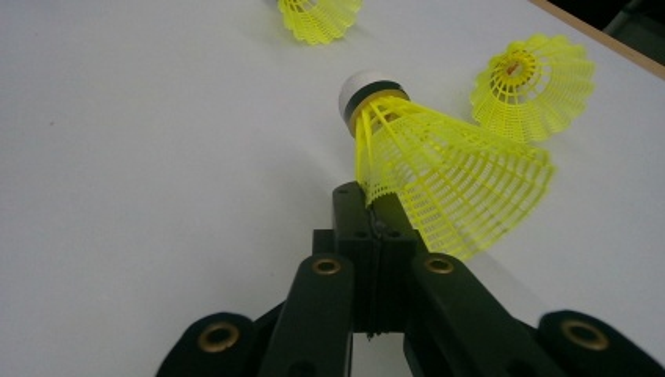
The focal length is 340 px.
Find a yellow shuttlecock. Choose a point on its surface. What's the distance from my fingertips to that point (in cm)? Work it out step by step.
Where the fingertips would meet: pixel (358, 208), depth ≈ 11.2 cm
Yellow shuttlecock: pixel (534, 85), depth ≈ 22.5 cm
Forward = object depth − fingertip depth = 22.5 − 11.2 = 11.3 cm
Right of the fingertips ≈ 12.6 cm
Down from the fingertips ≈ -7.5 cm
Straight-line distance = √(forward² + right² + down²) = √(11.3² + 12.6² + (-7.5)²) = 18.5 cm
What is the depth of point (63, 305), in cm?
12.0
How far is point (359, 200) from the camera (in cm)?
9.4
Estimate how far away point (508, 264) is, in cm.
16.6
